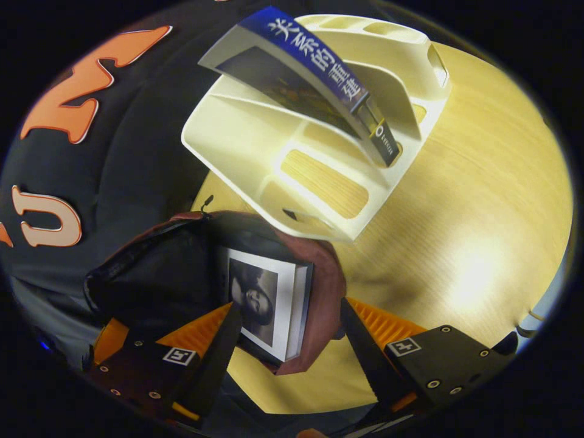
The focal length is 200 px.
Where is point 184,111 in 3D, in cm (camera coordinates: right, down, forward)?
(-26.2, -31.1, 36.5)

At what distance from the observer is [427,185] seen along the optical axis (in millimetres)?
188

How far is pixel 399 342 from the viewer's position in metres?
0.064

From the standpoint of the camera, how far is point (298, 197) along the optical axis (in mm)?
299

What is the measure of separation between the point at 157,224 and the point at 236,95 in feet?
1.729

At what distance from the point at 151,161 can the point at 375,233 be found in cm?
53.3

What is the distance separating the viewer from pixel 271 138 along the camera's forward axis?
0.305m

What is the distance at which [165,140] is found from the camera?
15.24 inches

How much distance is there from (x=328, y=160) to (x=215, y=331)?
0.915 feet

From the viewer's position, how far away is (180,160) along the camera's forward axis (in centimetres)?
45.9

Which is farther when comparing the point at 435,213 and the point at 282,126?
the point at 282,126

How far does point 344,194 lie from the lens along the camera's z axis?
262 mm

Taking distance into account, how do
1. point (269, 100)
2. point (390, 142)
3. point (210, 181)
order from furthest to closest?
point (210, 181), point (269, 100), point (390, 142)

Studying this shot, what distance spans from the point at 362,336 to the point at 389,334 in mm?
17

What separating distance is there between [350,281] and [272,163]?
249mm

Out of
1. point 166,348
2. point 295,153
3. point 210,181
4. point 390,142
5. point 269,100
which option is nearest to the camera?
point 166,348

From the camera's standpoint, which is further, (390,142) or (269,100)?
(269,100)

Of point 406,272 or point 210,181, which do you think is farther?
point 210,181

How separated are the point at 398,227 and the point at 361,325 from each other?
152 mm

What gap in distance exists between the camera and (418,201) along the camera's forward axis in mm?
195

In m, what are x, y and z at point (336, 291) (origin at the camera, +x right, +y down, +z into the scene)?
(0.049, 0.088, 0.196)

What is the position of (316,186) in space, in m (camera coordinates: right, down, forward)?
(0.037, -0.056, 0.291)

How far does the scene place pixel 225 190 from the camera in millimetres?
478
